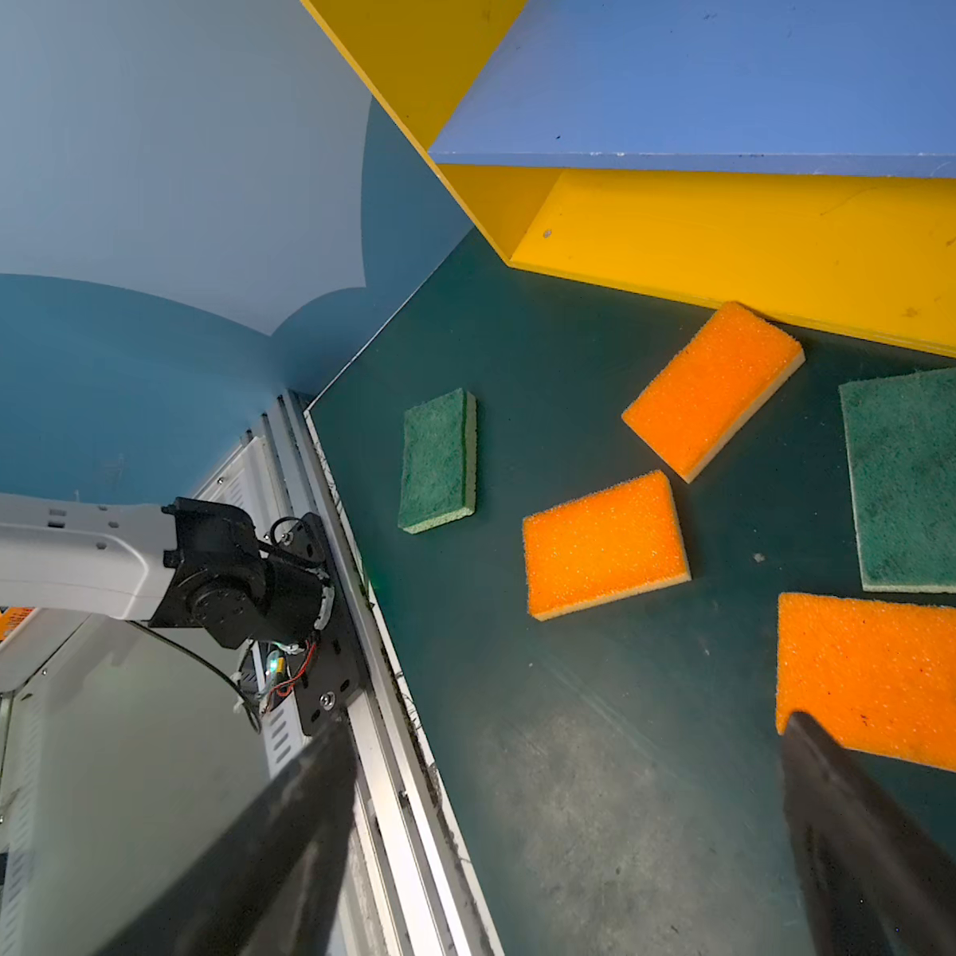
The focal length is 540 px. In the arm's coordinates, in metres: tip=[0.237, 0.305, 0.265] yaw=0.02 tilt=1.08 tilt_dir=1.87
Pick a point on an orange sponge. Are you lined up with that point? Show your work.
Orange sponge: at (926, 685)
Where the gripper would land if lowered vertically: (771, 765)
Error right in the picture: about 0.080 m
Error up in the picture: about 0.029 m
Picture right, in the arm's axes = (cos(yaw), sin(yaw)) = (cos(0.02), sin(0.02)) = (1.000, 0.020)
Picture up, in the arm's axes = (-sin(yaw), cos(yaw)) = (-0.020, 1.000)
Move = error right * picture right + error up * picture up = 0.080 * (1.000, 0.020) + 0.029 * (-0.020, 1.000) = (0.079, 0.031) m
New position = tip + move = (0.237, 0.305) + (0.079, 0.031) = (0.316, 0.336) m
Distance to move = sqrt(0.079^2 + 0.031^2) = 0.085 m
Lined up (within 0.02 m)? 0.085 >= 0.02, so no
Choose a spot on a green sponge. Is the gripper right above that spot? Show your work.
Green sponge: at (936, 529)
Where the gripper would land if lowered vertically: (771, 765)
Error right in the picture: about 0.105 m
Error up in the picture: about 0.097 m
Picture right, in the arm's axes = (cos(yaw), sin(yaw)) = (cos(0.02), sin(0.02)) = (1.000, 0.020)
Picture up, in the arm's axes = (-sin(yaw), cos(yaw)) = (-0.020, 1.000)
Move = error right * picture right + error up * picture up = 0.105 * (1.000, 0.020) + 0.097 * (-0.020, 1.000) = (0.103, 0.099) m
New position = tip + move = (0.237, 0.305) + (0.103, 0.099) = (0.340, 0.404) m
Distance to move = sqrt(0.103^2 + 0.099^2) = 0.143 m
Lined up (within 0.02 m)? 0.143 >= 0.02, so no
